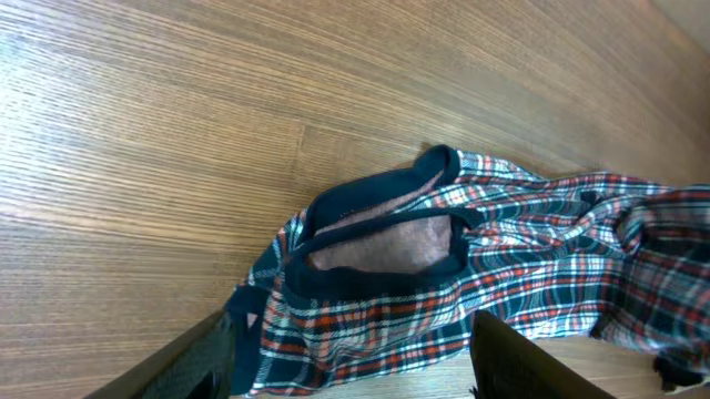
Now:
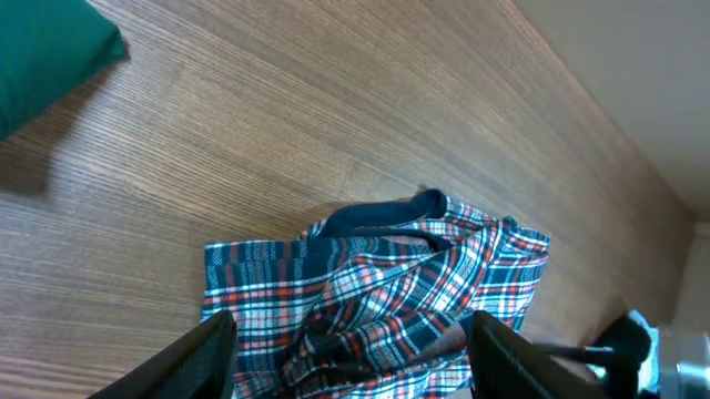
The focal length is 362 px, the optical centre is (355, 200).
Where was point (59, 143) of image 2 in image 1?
out of view
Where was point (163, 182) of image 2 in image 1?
[39, 199]
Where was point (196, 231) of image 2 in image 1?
[104, 251]
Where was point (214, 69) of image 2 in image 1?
[72, 35]
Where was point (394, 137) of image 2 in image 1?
[356, 85]
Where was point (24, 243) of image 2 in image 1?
out of view
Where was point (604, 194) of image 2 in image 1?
[653, 109]
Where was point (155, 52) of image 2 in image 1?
out of view
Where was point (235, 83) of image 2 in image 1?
[110, 50]
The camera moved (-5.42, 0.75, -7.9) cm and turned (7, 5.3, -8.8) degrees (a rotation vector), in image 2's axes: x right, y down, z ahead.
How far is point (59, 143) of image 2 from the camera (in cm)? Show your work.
In image 1: out of view, so can't triangulate
Estimated depth ~ 22.9 cm
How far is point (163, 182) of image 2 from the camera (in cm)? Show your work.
In image 1: (39, 199)
Lens distortion: small
With the camera's turn undone = (39, 199) rotated by (-7, -5.3, 8.8) degrees = (-24, 190)
Shift in x = -24 - 163 = -187 px
Pixels from centre = -24 - 355 = -379 px
Depth = (focal length * move right - pixels from centre * move ahead) / shift = (362 * (-5.42) - (-379) * (-7.9)) / (-187) = (-1962.04 - 2994.1) / (-187) = -4956.14 / (-187) = 26.5 cm
